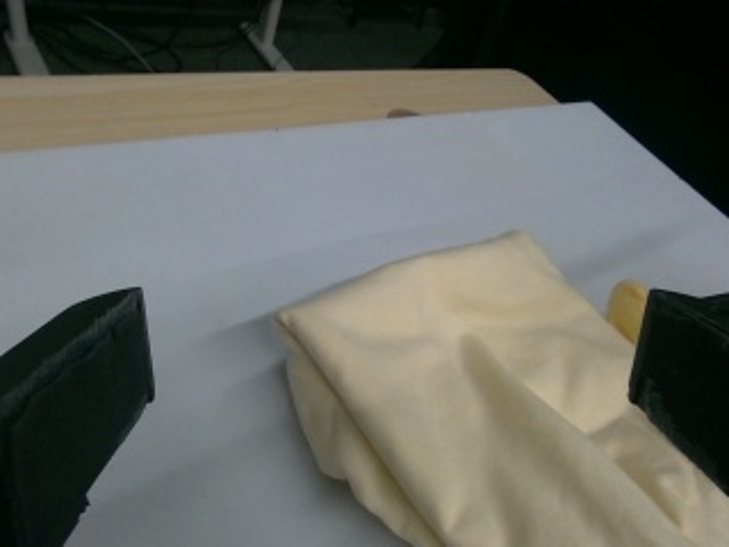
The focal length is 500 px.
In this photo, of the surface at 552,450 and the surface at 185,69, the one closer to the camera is the surface at 552,450.
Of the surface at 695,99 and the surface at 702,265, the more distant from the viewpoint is the surface at 695,99.
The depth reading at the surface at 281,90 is 0.399 m.
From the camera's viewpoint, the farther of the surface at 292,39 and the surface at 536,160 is the surface at 292,39.
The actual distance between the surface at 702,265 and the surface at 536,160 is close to 0.158 m.
